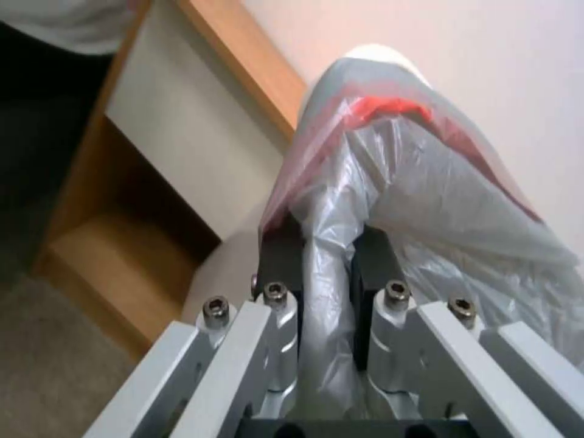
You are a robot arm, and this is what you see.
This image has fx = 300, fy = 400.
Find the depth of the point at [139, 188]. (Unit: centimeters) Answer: I'd estimate 66.2cm.
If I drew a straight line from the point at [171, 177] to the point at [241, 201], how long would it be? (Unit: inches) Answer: About 4.0in apart.
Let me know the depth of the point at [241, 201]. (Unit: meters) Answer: Looks like 0.396m.
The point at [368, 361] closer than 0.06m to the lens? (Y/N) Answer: N
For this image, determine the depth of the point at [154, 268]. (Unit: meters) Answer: It's about 0.588m away.
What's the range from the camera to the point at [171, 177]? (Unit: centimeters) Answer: About 40.4cm.
